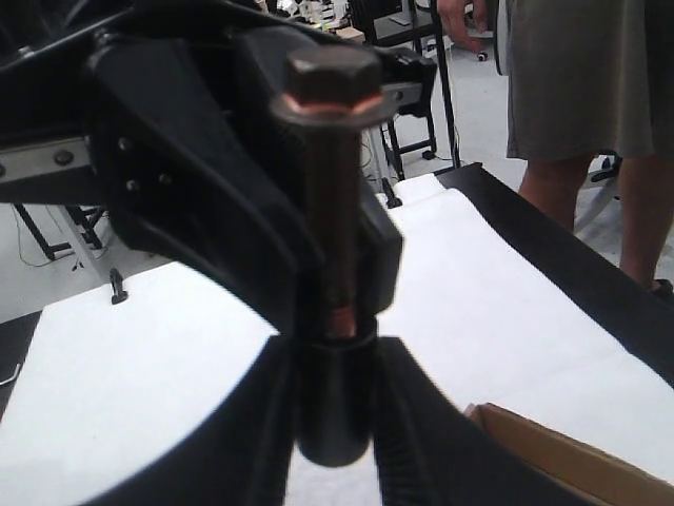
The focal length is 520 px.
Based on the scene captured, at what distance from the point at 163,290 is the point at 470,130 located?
2282 mm

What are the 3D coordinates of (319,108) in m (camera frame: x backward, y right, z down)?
(-0.079, -0.003, -0.019)

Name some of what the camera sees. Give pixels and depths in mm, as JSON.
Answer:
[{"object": "sleeve", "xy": [334, 406], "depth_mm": 106}]

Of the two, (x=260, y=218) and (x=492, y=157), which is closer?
(x=260, y=218)

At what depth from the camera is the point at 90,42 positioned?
0.126m

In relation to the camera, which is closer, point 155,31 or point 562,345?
point 155,31

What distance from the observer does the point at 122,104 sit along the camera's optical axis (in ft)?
0.370

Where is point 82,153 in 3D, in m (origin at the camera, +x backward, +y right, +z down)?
(-0.132, -0.065, -0.019)

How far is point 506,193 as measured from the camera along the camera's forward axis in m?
0.705

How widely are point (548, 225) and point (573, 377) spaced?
0.767 ft

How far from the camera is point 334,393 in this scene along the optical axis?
10.4cm

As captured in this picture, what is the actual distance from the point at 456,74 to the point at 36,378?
10.845ft

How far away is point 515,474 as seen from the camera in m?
0.068

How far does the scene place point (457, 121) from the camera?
9.286 feet

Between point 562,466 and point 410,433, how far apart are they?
13.27 inches

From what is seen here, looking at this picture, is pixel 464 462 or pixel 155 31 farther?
pixel 155 31

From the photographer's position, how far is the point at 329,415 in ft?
0.353

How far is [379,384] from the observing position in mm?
102
